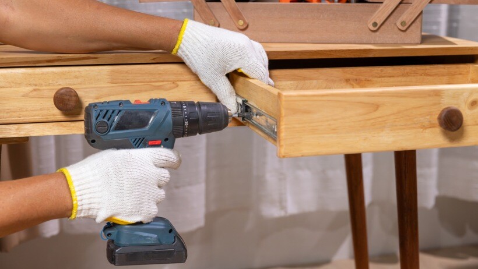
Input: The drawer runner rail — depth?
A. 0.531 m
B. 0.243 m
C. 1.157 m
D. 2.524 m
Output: C. 1.157 m
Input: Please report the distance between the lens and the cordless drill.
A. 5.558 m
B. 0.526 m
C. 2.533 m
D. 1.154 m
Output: D. 1.154 m
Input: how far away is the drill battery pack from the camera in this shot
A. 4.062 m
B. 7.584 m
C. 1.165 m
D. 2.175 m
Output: C. 1.165 m
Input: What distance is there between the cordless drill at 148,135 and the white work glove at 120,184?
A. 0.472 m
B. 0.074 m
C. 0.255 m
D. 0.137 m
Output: B. 0.074 m
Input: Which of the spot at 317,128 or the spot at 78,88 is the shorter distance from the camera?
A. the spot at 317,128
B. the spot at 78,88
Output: A. the spot at 317,128
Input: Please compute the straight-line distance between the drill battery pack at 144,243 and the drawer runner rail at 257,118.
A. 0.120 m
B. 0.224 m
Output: B. 0.224 m
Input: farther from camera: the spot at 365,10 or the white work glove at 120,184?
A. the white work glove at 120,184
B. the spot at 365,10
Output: B. the spot at 365,10
